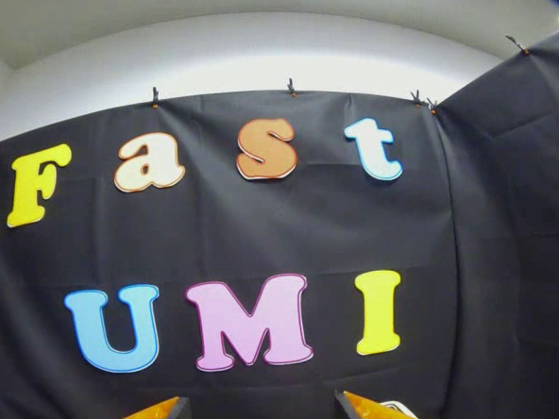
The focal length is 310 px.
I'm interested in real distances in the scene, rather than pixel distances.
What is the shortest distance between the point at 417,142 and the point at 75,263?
4.571 ft

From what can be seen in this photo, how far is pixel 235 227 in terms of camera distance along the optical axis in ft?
3.112

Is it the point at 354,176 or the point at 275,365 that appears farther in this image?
the point at 354,176

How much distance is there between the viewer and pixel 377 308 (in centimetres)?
90.3

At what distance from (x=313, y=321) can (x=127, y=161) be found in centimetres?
88.3

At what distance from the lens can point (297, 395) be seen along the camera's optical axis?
772 mm

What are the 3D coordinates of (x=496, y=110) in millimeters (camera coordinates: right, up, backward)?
(826, 499, -925)

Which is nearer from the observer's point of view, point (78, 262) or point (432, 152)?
point (78, 262)

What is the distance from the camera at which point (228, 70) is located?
1.293 m

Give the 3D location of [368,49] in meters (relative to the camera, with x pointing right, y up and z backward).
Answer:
(0.505, 1.082, -1.493)

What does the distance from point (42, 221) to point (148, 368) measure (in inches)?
27.63

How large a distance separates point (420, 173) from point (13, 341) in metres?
1.693

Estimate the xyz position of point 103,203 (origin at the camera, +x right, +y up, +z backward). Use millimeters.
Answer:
(-586, 51, -928)

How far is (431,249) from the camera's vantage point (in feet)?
3.304

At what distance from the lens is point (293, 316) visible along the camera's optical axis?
0.862m

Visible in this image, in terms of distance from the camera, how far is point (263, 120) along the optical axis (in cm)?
114.0

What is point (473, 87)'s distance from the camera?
1.039m

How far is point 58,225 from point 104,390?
66.2cm

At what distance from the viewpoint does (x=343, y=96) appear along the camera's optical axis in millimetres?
1259

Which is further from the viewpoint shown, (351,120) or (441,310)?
(351,120)

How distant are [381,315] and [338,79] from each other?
1.186m
